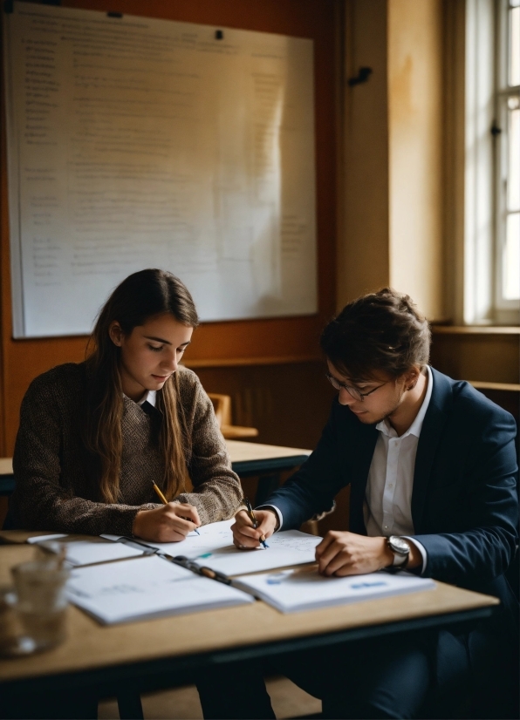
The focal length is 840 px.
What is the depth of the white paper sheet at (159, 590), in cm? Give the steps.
Opposite edges: (66, 587), (253, 601)
Physical size ≈ 29.7 cm
Size in the image = √((253 − 66)² + (601 − 587)²) = 188 px
Distance from the camera = focal length × physical size ÷ size in the image = 840 × 29.7 ÷ 188 = 132.7 cm
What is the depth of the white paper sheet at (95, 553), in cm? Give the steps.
Opposite edges: (38, 546), (141, 548)
Physical size ≈ 20.0 cm
Size in the image = √((141 − 38)² + (548 − 546)²) = 103 px
Distance from the camera = focal length × physical size ÷ size in the image = 840 × 20.0 ÷ 103 = 163.1 cm
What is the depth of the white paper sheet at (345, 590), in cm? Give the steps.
Opposite edges: (232, 585), (435, 585)
Physical size ≈ 32.6 cm
Size in the image = 435 − 232 = 203 px
Distance from the camera = focal length × physical size ÷ size in the image = 840 × 32.6 ÷ 203 = 134.9 cm
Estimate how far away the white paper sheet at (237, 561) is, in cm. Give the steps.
Opposite edges: (147, 544), (321, 539)
Physical size ≈ 33.7 cm
Size in the image = √((321 − 147)² + (544 − 539)²) = 174 px
Distance from the camera = focal length × physical size ÷ size in the image = 840 × 33.7 ÷ 174 = 162.7 cm
